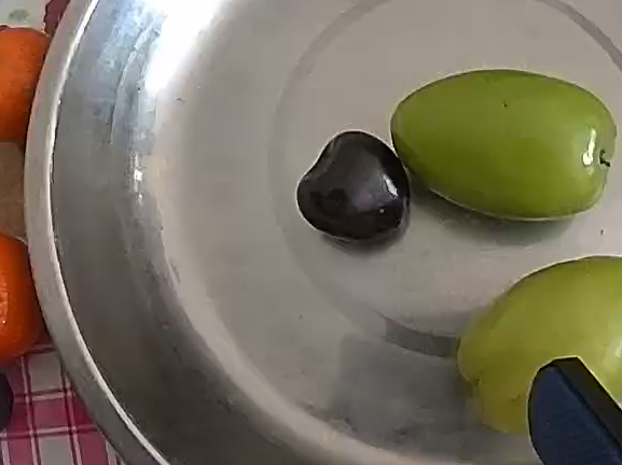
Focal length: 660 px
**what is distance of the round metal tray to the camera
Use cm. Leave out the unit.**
17.3

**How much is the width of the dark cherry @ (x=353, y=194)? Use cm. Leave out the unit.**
2.7

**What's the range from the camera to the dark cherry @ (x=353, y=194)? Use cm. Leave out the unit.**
16.1

